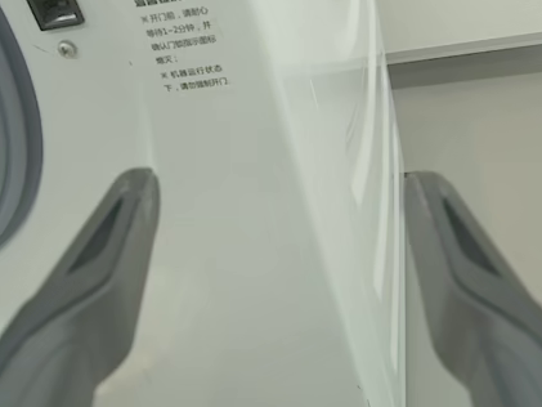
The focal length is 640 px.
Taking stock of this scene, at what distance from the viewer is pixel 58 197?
1.107 ft

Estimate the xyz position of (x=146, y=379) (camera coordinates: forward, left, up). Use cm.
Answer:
(41.2, 8.0, -10.9)

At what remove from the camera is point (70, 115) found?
0.976 ft

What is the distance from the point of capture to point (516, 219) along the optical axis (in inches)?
28.39

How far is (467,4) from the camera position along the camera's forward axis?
2.723 ft

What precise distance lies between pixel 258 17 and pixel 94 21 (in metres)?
0.075

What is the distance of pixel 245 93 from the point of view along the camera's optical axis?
256mm

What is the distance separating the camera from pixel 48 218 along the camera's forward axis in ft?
1.150

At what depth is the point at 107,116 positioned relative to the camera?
29.3cm

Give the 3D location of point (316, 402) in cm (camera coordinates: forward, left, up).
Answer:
(40.3, -2.6, -12.0)

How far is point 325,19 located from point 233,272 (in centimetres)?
14.9

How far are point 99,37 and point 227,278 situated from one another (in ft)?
0.456

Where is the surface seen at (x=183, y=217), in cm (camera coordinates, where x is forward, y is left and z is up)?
(30.7, 4.3, -0.6)

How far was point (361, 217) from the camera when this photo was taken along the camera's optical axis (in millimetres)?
415

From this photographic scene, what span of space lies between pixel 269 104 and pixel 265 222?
0.066 m

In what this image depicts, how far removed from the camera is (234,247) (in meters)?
0.318

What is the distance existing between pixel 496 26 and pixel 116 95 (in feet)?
2.309
